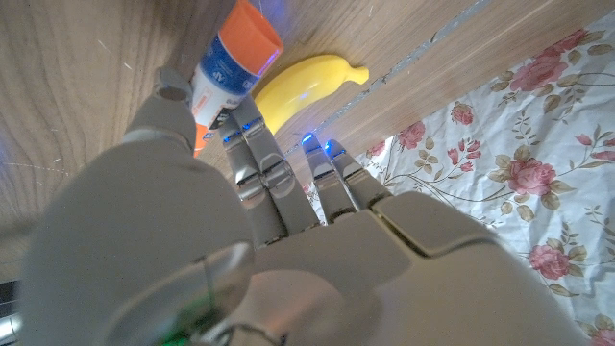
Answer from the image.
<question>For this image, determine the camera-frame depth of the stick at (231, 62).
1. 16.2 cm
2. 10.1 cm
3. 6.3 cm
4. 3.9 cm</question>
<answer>2</answer>
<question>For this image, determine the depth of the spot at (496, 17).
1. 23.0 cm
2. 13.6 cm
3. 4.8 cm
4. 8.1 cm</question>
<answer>1</answer>
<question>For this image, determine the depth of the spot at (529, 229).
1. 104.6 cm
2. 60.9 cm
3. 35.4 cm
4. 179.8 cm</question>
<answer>3</answer>
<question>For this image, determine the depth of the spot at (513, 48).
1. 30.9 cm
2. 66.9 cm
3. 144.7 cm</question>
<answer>1</answer>
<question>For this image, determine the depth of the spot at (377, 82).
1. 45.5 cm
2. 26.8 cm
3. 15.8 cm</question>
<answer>2</answer>
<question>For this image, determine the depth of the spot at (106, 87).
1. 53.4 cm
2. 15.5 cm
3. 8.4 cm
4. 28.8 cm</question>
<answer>2</answer>
